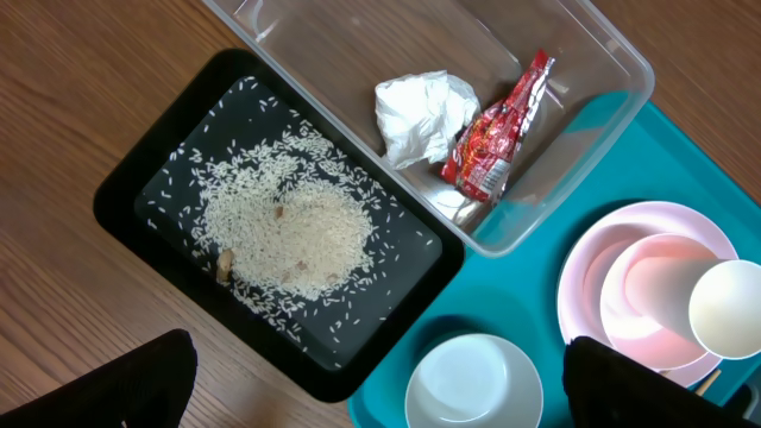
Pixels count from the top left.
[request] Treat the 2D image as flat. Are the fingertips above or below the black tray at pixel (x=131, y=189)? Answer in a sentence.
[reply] In the 2D image, the fingertips are below the black tray at pixel (x=131, y=189).
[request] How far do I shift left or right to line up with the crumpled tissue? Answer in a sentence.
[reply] Seen from the wrist camera, the crumpled tissue is offset from the fingertips by 2.9 centimeters to the right.
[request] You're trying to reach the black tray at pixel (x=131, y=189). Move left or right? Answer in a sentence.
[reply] Relative to the gripper, the black tray is on the left.
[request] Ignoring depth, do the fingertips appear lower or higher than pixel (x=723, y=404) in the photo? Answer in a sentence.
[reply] In the photo, the fingertips appear higher than pixel (x=723, y=404).
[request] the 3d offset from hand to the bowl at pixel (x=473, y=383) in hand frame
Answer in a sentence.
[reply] To touch the bowl, the robot must shift its gripper 8.9 centimeters to the right, 23.6 centimeters down and 19.1 centimeters forward.
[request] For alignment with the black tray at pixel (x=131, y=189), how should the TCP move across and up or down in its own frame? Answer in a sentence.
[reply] Move the gripper 22.1 centimeters to the left and 5.6 centimeters down.
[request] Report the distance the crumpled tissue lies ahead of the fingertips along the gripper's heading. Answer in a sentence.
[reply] The gripper's remaining advance to be level with the crumpled tissue is 25.1 centimeters.
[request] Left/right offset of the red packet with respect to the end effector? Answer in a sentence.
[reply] Measured sideways from the fingers, the position of the red packet is 10.4 centimeters to the right.
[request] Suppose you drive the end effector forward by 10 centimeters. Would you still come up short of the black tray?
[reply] Yes
